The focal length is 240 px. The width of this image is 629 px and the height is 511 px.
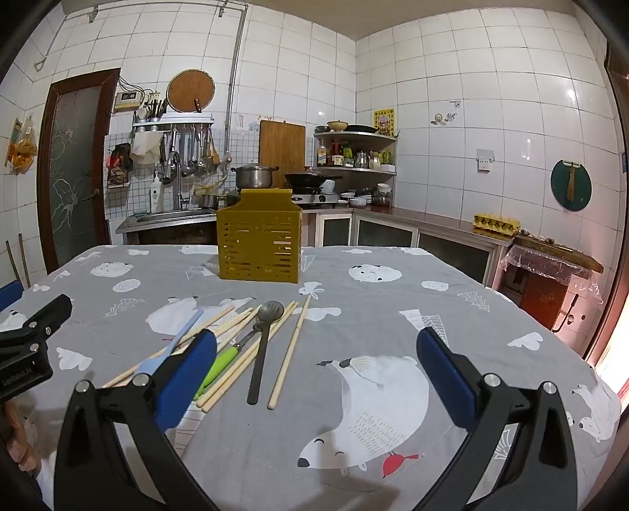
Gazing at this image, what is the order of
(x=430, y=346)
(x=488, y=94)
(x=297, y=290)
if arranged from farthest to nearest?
(x=488, y=94)
(x=297, y=290)
(x=430, y=346)

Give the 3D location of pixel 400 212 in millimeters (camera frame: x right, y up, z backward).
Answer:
(621, 332, -1670)

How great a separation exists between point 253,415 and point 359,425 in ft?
0.287

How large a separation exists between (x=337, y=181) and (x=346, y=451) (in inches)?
89.00

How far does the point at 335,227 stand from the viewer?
168.2 cm

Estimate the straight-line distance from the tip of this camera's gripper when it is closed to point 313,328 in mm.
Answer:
181

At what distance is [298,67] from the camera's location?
1699 millimetres

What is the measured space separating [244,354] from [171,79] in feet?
6.301

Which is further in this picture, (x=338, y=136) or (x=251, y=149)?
(x=338, y=136)

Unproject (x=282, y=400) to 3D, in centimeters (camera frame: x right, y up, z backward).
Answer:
(-2.9, -12.6, -18.6)

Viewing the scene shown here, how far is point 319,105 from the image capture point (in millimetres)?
1945

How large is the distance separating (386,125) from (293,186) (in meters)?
1.133

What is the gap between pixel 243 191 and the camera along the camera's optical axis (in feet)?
1.520

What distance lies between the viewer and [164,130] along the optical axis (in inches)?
47.92

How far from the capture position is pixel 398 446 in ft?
0.446

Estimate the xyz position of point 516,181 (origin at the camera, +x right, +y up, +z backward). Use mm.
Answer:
(1371, 521, -1166)

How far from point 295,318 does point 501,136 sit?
184.2 cm

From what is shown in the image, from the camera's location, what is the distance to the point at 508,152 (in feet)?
3.812

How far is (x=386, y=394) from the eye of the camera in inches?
7.60

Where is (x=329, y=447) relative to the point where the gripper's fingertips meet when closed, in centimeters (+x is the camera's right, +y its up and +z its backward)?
(0.9, -10.6, -1.1)

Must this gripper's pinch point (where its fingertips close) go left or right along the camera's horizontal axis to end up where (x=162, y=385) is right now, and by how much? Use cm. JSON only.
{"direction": "left", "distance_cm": 5.1}

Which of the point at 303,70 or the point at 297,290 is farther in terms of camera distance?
the point at 303,70

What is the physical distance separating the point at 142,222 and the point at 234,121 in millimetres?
1073

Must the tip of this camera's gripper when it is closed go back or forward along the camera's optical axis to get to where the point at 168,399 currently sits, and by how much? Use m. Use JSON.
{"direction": "back", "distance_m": 0.071}

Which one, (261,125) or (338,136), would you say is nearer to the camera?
(261,125)

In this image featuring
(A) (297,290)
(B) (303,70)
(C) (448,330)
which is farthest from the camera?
(B) (303,70)

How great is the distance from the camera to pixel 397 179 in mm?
2001
